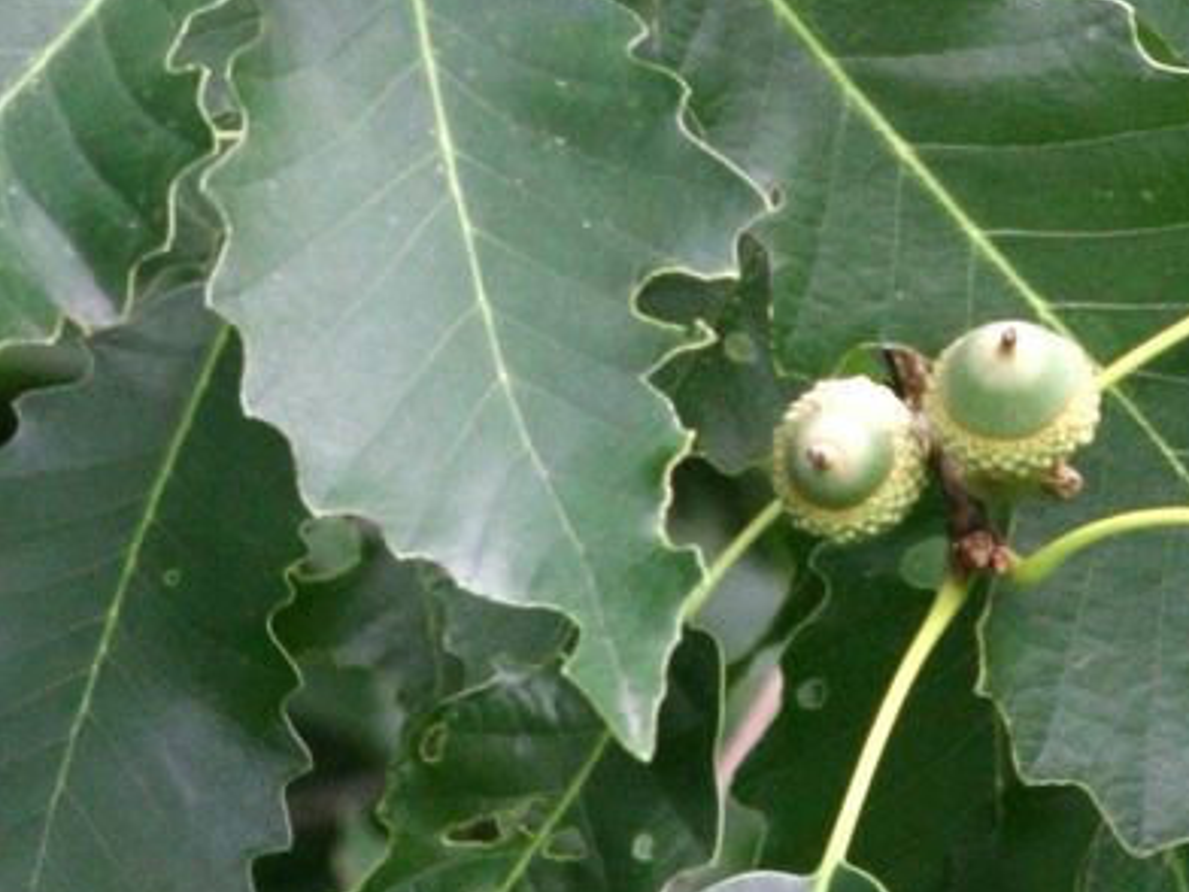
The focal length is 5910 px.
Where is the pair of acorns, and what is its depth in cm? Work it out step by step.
Pixel: (959, 417)
Edges: (774, 480), (1096, 377)
Span in pixels = √((1096 - 774)² + (480 - 377)²) = 338 px
Actual span ≈ 3.8 cm
Depth = focal length × actual span / span in pixels = 5910 × 3.8 / 338 = 66.4 cm
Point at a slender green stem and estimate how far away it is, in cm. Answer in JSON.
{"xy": [1181, 517], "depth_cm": 66.7}
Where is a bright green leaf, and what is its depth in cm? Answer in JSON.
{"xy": [471, 232], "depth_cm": 64.6}
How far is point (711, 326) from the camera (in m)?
0.703
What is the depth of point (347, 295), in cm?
64.0
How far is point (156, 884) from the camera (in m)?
0.723
